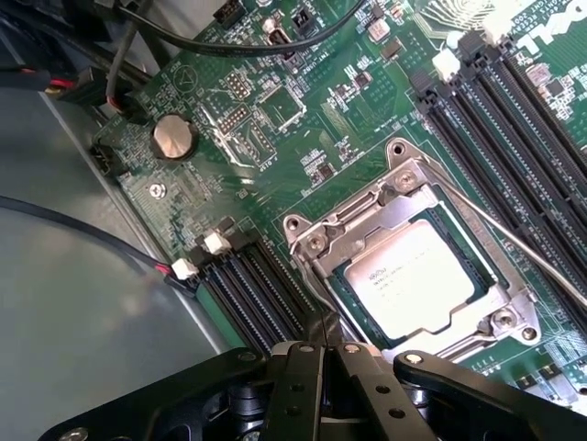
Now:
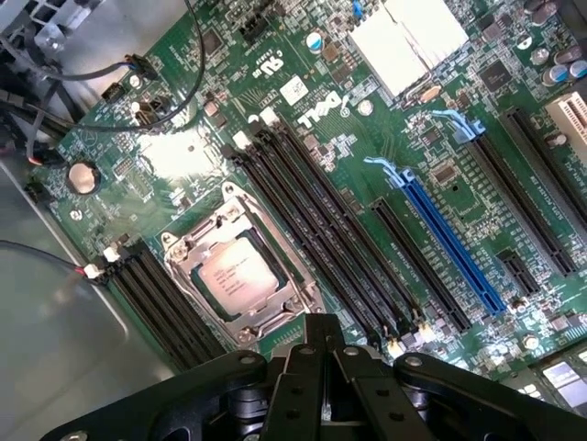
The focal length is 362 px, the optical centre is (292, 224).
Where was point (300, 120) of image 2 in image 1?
[520, 43]
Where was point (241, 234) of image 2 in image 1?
[419, 215]
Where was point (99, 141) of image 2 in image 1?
[200, 86]
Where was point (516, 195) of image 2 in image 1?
out of view
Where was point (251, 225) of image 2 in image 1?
[437, 201]
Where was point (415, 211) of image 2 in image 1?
out of view
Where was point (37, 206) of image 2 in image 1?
[104, 176]
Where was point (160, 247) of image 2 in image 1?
[281, 237]
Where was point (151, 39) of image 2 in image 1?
out of view
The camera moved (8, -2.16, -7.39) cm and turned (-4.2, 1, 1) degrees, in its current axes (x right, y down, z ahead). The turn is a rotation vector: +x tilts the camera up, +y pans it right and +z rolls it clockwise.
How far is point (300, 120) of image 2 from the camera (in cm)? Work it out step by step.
Match in image 1: (520, 43)
Lens distortion: small
With the camera's turn undone = (520, 43) rotated by (4.2, -1, -1) degrees = (517, 7)
Parallax in x = 517 − 300 = 217 px
Pixels from centre = 517 − 292 = 225 px
Depth = (focal length × move right − pixels from centre × move ahead) ÷ parallax = (362 × 8 − 225 × (-7.39)) ÷ 217 = (2896 − (-1662.75)) ÷ 217 = 4558.75 ÷ 217 = 21.0 cm
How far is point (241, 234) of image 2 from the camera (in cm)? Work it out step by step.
Match in image 1: (419, 215)
Lens distortion: small
With the camera's turn undone = (419, 215) rotated by (4.2, -1, -1) degrees = (412, 186)
Parallax in x = 412 − 241 = 171 px
Pixels from centre = 412 − 292 = 120 px
Depth = (focal length × move right − pixels from centre × move ahead) ÷ parallax = (362 × 8 − 120 × (-7.39)) ÷ 171 = (2896 − (-886.8)) ÷ 171 = 3782.8 ÷ 171 = 22.1 cm
